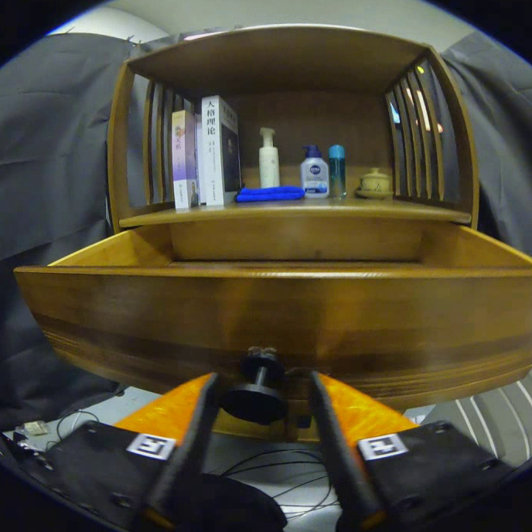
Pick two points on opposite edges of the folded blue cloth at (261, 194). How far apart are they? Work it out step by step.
Actual size: about 14.0 cm
Edges: (235, 196), (305, 192)
Size in the image = sqrt((305 - 235)^2 + (196 - 192)^2) = 70 px
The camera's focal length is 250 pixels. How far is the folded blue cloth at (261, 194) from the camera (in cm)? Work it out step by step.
Depth = focal length * actual size / size in the image = 250 * 14.0 / 70 = 50.0 cm
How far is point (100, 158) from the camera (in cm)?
71.5
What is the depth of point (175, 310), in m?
0.150
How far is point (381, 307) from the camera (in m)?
0.130
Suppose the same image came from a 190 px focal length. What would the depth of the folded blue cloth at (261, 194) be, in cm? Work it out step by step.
Depth = focal length * actual size / size in the image = 190 * 14.0 / 70 = 38.0 cm
